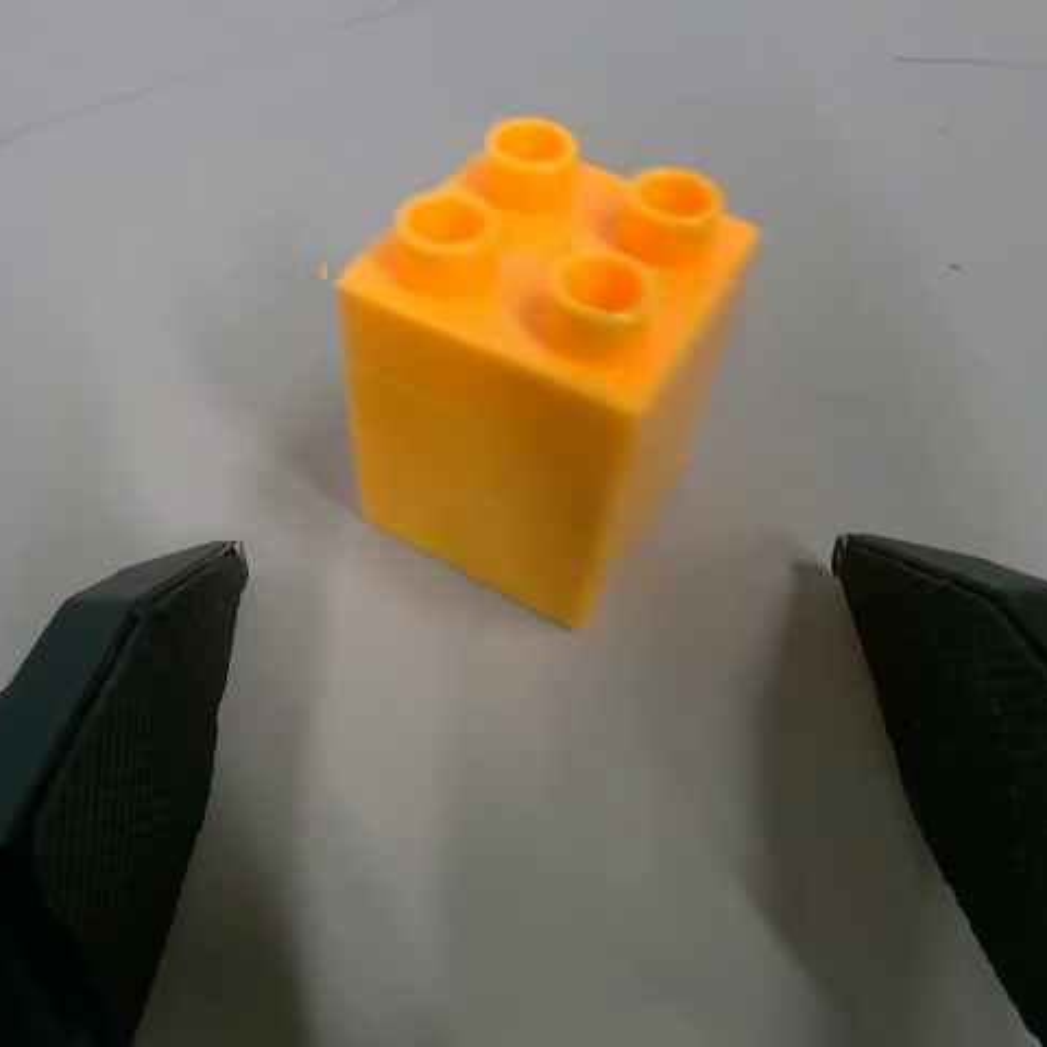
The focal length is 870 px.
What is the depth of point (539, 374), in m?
0.076
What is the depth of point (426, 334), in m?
0.079
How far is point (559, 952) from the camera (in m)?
0.079
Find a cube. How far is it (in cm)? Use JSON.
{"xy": [533, 417], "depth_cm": 8.0}
